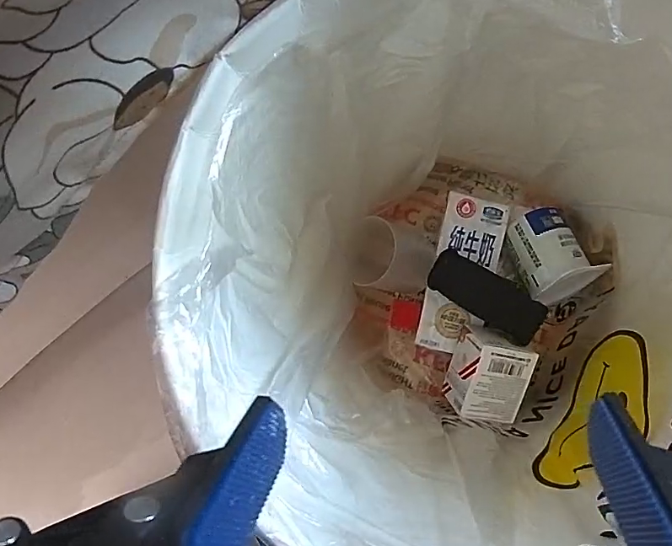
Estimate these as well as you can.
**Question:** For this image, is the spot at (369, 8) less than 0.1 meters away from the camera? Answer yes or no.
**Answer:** no

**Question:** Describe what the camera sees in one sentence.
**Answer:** A gripper with blue-padded fingers is over a white bin with a plastic liner, holding a milk carton, a black cylindrical item, a small white box and other discarded packaging.

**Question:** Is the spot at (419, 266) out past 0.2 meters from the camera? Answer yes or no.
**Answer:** yes

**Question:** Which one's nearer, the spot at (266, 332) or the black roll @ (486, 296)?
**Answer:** the spot at (266, 332)

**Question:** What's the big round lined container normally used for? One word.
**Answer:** Trash

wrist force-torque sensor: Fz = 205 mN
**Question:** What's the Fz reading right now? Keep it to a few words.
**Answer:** 205 mN

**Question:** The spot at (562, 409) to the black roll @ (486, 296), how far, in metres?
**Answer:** about 0.10 meters

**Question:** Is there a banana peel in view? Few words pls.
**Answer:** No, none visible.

